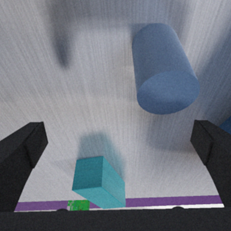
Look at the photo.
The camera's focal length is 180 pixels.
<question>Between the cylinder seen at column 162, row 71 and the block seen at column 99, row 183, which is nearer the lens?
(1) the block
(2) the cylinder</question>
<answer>2</answer>
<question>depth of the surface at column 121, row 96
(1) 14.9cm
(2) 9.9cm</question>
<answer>1</answer>
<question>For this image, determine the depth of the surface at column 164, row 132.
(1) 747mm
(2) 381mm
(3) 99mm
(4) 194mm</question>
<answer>4</answer>
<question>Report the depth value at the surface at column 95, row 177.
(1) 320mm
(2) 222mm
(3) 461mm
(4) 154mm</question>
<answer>2</answer>
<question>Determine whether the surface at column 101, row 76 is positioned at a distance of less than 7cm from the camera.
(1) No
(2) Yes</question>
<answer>1</answer>
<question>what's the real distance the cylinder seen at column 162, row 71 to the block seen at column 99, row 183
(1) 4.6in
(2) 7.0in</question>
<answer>2</answer>
